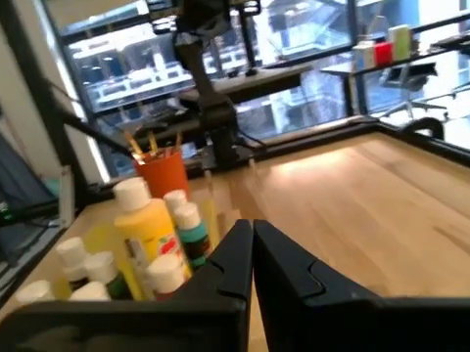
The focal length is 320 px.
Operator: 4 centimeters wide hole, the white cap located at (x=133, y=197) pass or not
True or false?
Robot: true
